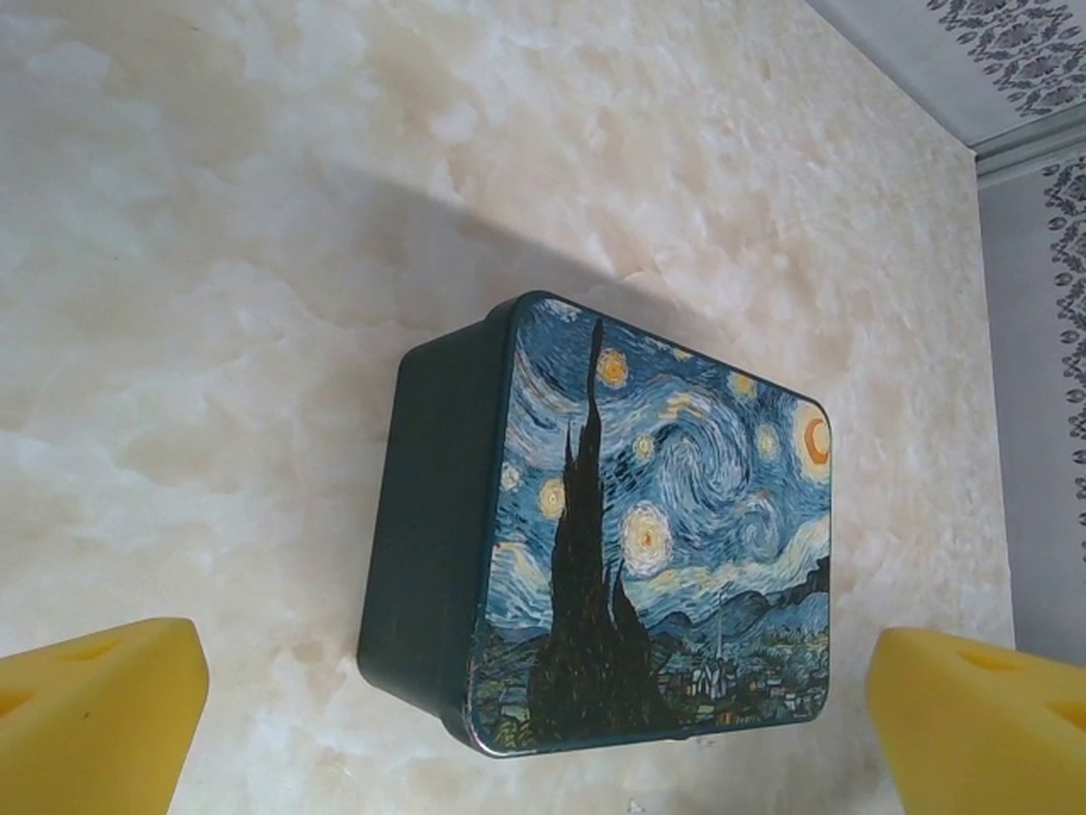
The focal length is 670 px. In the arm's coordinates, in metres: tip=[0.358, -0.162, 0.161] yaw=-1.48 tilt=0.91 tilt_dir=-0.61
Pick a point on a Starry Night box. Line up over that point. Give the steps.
Starry Night box: at (601, 561)
Going straight down, the gripper lands at: (232, 590)
Error right in the picture ≈ 0.083 m
Error up in the picture ≈ 0.010 m
Picture right, in the arm's axes = (cos(yaw), sin(yaw)) = (cos(-1.48), sin(-1.48)) = (0.091, -0.996)
Picture up, in the arm's axes = (-sin(yaw), cos(yaw)) = (0.996, 0.091)
Move = error right × picture right + error up × picture up = 0.083 × (0.091, -0.996) + 0.010 × (0.996, 0.091) = (0.018, -0.082) m
Goal = tip + move = (0.358, -0.162) + (0.018, -0.082) = (0.376, -0.244) m
Length of the move = √(0.018² + (-0.082)²) = 0.084 m
Lined up before the move (within 0.02 m)? 0.084 ≥ 0.02, so no
